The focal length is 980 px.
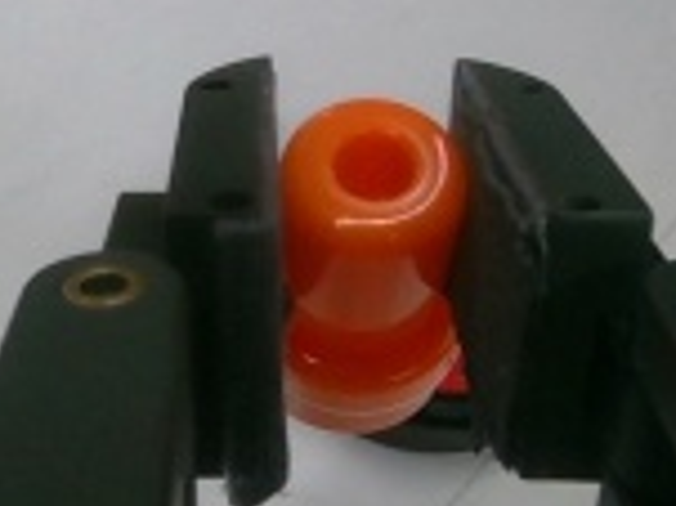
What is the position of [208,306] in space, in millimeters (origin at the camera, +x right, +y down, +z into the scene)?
(-11, 5, 82)

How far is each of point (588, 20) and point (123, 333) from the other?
0.767ft

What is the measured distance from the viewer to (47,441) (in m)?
0.061

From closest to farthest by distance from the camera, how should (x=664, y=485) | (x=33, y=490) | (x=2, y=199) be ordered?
(x=33, y=490), (x=664, y=485), (x=2, y=199)

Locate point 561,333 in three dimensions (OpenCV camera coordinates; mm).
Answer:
(20, 7, 86)

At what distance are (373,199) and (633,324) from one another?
34 mm

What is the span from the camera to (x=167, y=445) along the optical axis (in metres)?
0.061

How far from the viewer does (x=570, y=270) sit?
8.4 cm

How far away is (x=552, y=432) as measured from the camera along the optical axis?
0.090 meters

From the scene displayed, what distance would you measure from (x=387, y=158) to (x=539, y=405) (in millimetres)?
32

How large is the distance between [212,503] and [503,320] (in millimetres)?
91

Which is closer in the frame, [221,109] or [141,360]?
[141,360]

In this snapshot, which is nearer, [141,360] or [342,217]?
[141,360]

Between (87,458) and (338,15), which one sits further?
(338,15)

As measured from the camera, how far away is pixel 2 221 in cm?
18.9

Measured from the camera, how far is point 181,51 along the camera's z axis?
229 mm

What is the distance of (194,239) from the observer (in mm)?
81

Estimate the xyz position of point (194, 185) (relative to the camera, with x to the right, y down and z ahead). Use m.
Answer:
(-0.013, -0.006, 0.086)

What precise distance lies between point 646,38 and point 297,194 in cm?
20.5

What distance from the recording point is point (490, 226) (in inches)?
3.79

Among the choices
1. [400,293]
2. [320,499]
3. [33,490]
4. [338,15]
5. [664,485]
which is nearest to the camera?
[33,490]

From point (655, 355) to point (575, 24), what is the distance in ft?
0.696

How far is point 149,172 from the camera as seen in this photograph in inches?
8.10
